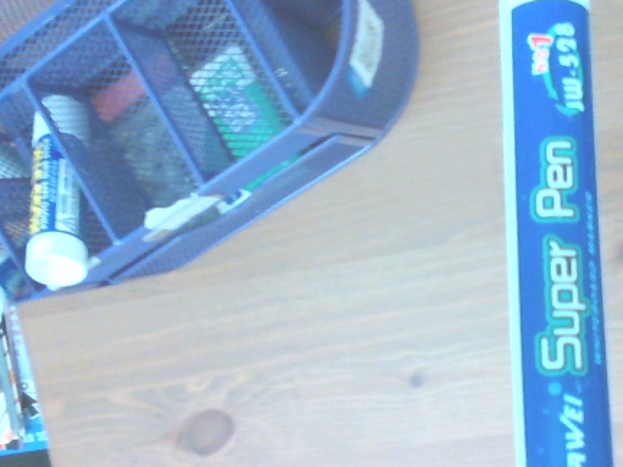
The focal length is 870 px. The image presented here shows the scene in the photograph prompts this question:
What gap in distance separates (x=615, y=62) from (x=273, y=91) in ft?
0.482

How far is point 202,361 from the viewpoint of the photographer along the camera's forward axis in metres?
0.450

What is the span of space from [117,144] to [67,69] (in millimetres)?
38

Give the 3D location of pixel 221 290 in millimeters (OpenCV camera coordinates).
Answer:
(-45, 29, 442)

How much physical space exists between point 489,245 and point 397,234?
1.71 inches

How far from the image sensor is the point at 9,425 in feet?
2.627

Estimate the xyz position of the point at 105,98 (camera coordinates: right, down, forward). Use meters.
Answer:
(-0.086, -0.057, 0.380)

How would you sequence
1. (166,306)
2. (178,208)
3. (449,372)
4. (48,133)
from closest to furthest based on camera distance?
(178,208), (48,133), (449,372), (166,306)

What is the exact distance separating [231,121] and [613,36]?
167 millimetres

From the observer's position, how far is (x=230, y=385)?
0.446 meters

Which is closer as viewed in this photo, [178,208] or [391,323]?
[178,208]

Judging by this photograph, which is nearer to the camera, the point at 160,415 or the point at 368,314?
the point at 368,314

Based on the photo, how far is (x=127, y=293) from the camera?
46.1cm

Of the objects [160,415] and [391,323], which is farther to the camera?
[160,415]

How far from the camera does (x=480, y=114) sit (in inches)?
15.38

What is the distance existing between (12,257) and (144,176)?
6.3 cm

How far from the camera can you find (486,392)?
1.312ft

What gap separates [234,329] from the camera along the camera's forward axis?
1.449ft

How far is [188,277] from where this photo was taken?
1.469 feet

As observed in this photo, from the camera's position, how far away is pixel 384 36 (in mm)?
346

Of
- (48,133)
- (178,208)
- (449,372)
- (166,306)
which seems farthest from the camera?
(166,306)

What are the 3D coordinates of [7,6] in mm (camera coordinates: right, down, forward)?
(-122, -92, 370)
